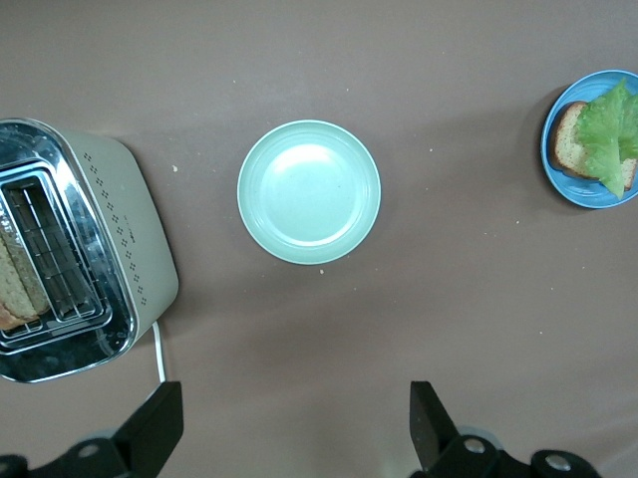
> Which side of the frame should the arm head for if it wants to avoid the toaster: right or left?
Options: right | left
right
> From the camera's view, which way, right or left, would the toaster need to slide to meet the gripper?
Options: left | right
right
